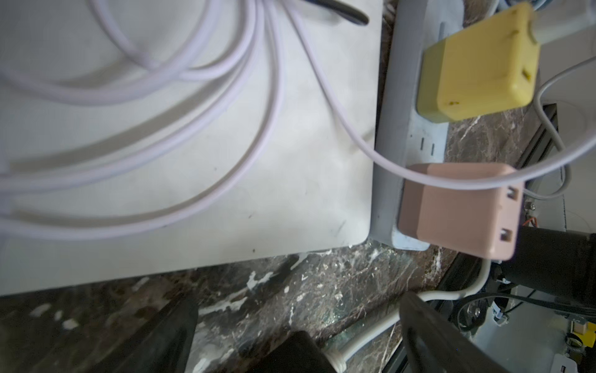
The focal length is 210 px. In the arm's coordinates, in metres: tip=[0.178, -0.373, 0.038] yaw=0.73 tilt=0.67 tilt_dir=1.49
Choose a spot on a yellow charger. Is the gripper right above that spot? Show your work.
Yellow charger: pixel (481, 65)
Going straight down, the gripper lands at: (271, 280)
Gap right in the image ≈ 0.085 m
Gap up in the image ≈ 0.106 m
Image right, in the arm's axes = (cos(yaw), sin(yaw)) = (cos(0.73), sin(0.73)) = (0.745, 0.667)
Image up, in the arm's axes = (-sin(yaw), cos(yaw)) = (-0.667, 0.745)
Move = gap right · image right + gap up · image up = 0.085 · (0.745, 0.667) + 0.106 · (-0.667, 0.745) = (-0.007, 0.136) m
Goal = tip + move = (0.178, -0.373) + (-0.007, 0.136) = (0.171, -0.237) m
Distance to move = √((-0.007)² + 0.136²) = 0.136 m
Lined up (within 0.02 m)? 0.136 ≥ 0.02, so no
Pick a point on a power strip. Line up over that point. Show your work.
Power strip: pixel (410, 139)
Going straight down, the gripper lands at: (271, 280)
Gap right in the image ≈ 0.081 m
Gap up in the image ≈ 0.077 m
Image right, in the arm's axes = (cos(yaw), sin(yaw)) = (cos(0.73), sin(0.73)) = (0.745, 0.667)
Image up, in the arm's axes = (-sin(yaw), cos(yaw)) = (-0.667, 0.745)
Move = gap right · image right + gap up · image up = 0.081 · (0.745, 0.667) + 0.077 · (-0.667, 0.745) = (0.009, 0.111) m
Goal = tip + move = (0.178, -0.373) + (0.009, 0.111) = (0.187, -0.262) m
Distance to move = √(0.009² + 0.111²) = 0.111 m
Already lined up (within 0.02 m)? 0.111 ≥ 0.02, so no
